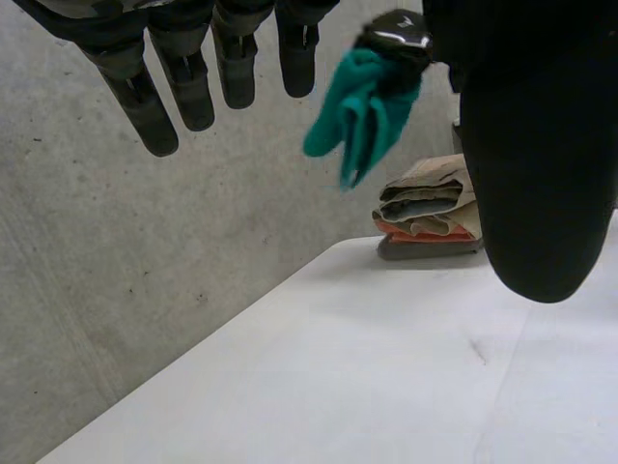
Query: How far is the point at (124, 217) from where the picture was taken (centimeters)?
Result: Approx. 65.2 cm.
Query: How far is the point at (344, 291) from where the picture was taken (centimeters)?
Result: Approx. 70.7 cm.
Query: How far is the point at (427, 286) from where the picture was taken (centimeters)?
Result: Approx. 60.5 cm.
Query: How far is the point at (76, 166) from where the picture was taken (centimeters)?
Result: Approx. 60.6 cm.
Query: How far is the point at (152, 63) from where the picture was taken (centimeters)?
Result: Approx. 70.8 cm.
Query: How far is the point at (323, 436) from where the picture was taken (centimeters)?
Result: Approx. 38.1 cm.
